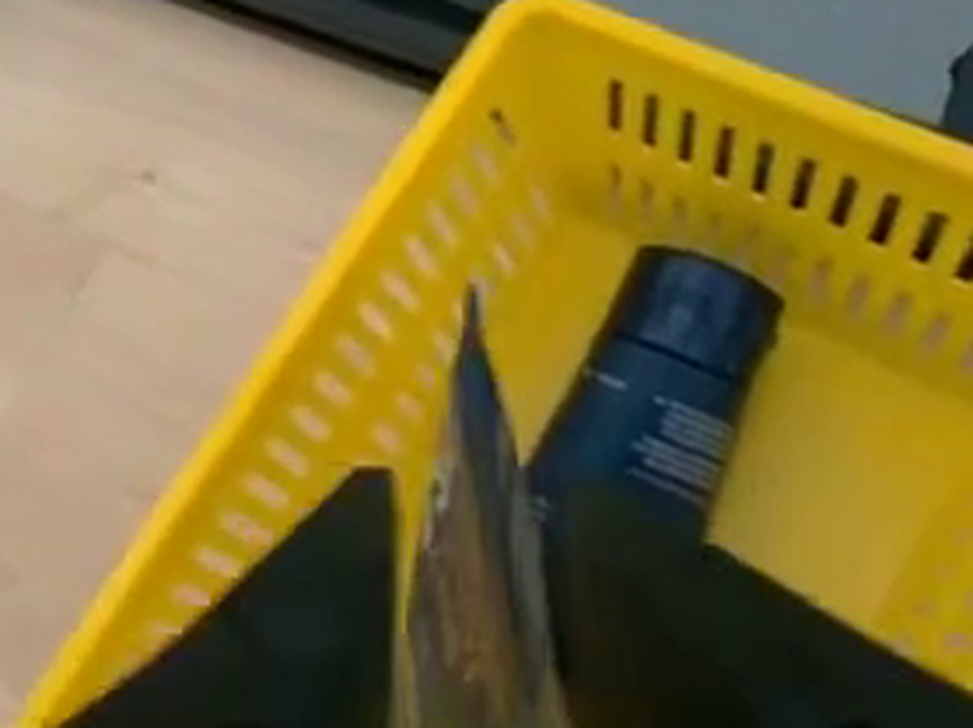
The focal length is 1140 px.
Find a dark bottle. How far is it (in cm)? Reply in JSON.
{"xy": [663, 386], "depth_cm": 19.7}
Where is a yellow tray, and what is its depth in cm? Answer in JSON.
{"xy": [876, 141], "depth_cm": 16.4}
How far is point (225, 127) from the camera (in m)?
0.275
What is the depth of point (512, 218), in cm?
22.1
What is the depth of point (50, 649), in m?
0.240
